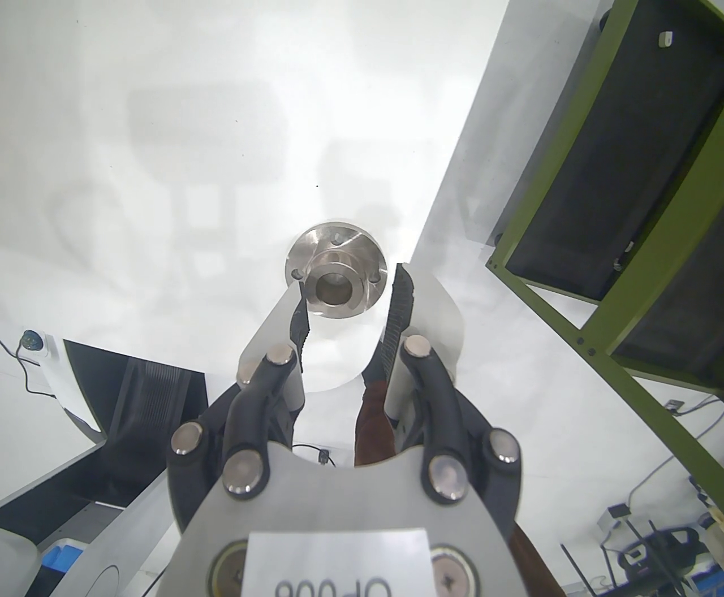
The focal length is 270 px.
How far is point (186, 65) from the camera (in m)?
0.112
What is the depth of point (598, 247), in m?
0.642
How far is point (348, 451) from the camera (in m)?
1.171
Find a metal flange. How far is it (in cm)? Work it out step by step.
Pixel: (337, 271)
Edges: (306, 230), (369, 308)
Size in the image = sqrt((369 - 306)^2 + (308 - 230)^2) = 100 px
Actual size: about 5.4 cm
Distance from the camera = focal length * actual size / size in the image = 270 * 5.4 / 100 = 14.6 cm
